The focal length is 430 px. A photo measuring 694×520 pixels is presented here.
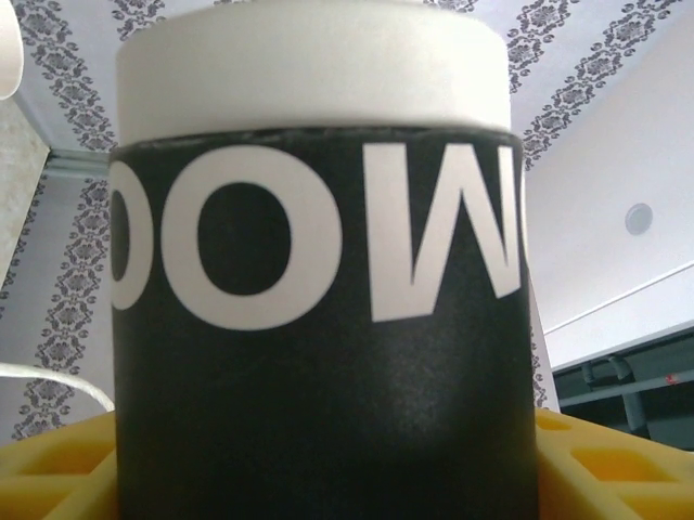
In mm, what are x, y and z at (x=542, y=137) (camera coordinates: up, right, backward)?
(236, 379, -790)

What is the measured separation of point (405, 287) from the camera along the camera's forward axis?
56 mm

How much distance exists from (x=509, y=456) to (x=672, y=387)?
239.3 cm

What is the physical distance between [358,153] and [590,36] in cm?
73.5

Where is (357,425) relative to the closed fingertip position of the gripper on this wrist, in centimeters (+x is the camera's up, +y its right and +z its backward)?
(1.3, 0.1, 3.8)

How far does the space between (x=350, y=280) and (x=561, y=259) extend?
1.048 m

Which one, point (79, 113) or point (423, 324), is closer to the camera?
point (423, 324)

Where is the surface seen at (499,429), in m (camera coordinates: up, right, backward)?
(-0.025, 0.024, -0.063)

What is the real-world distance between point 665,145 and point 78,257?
41.95 inches

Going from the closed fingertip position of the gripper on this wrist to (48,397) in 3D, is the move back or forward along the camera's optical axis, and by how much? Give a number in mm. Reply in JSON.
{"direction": "forward", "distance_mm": 554}

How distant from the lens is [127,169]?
6.0cm

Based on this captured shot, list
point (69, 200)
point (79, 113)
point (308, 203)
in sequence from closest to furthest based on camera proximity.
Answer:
point (308, 203)
point (79, 113)
point (69, 200)

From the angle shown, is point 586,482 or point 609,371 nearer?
point 586,482

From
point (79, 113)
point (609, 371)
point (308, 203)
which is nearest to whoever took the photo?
point (308, 203)

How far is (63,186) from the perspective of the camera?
796mm

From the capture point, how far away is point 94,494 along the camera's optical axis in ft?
0.220

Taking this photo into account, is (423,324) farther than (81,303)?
No

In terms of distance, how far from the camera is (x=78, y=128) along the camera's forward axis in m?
0.741

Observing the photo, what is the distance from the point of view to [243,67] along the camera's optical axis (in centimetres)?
5.6

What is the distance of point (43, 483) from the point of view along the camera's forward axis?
0.222 feet

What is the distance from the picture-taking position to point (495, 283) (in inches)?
2.44

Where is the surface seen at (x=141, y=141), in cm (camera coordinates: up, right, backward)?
(1.8, -2.9, -6.1)

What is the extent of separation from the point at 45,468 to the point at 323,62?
0.080m

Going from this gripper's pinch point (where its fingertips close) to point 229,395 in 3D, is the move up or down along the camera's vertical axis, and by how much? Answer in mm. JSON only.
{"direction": "up", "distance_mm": 17}

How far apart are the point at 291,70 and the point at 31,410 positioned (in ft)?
2.554

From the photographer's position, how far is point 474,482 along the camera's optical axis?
6.1 cm

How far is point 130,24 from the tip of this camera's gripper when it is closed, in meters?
0.664
